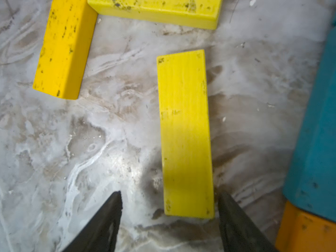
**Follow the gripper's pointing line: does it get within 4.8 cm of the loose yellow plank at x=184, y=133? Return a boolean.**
true

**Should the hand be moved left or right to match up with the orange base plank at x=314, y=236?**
right

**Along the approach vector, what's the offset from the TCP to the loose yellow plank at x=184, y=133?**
1.4 cm

